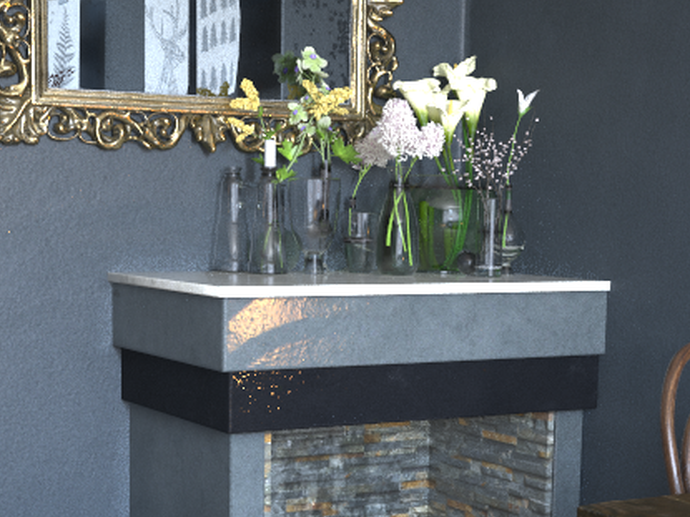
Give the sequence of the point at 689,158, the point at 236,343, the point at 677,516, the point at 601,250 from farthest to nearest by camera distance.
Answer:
the point at 601,250
the point at 689,158
the point at 236,343
the point at 677,516

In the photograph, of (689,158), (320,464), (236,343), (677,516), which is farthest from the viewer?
(320,464)

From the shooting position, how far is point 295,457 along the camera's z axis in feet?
12.1

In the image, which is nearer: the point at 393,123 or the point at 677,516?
the point at 677,516

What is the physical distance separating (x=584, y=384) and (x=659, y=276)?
1.07ft

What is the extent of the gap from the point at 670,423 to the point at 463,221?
1.24m

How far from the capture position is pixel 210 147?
3.52 m

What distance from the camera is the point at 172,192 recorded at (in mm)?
3532

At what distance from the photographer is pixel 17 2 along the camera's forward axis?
329 cm

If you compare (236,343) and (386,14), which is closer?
(236,343)

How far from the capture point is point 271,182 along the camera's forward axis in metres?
3.44

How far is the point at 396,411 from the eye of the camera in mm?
3180

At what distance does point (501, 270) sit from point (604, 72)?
51cm

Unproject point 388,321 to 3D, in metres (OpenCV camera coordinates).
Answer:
(0.09, 0.14, 3.14)

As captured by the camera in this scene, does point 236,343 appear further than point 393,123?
No

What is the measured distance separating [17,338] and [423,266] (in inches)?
39.2

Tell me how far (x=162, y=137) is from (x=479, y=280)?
0.82 m

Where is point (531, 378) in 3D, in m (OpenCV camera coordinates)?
(0.43, 0.27, 3.36)

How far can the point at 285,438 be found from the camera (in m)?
3.66

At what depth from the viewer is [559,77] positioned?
3596 mm

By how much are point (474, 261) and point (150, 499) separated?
96 cm

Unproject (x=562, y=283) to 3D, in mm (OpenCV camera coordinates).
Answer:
(494, 58, 3358)

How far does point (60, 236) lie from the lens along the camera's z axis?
11.1 feet
